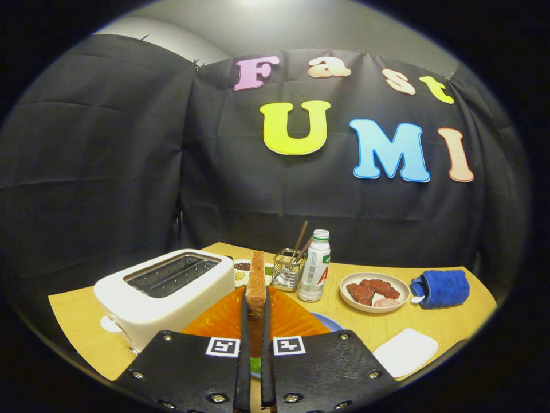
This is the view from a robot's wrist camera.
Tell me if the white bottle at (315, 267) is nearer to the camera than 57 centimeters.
Yes.

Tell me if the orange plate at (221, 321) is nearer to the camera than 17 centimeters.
Yes.

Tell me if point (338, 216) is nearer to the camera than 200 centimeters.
Yes.

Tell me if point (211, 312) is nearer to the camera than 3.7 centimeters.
No.

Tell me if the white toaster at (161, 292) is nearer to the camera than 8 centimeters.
No.

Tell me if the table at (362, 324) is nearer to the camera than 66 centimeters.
Yes.

